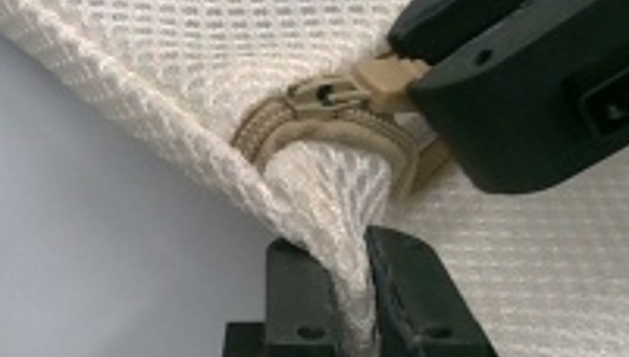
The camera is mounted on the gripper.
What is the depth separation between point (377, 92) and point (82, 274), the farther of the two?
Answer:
Point (82, 274) is 1.3 inches farther back.
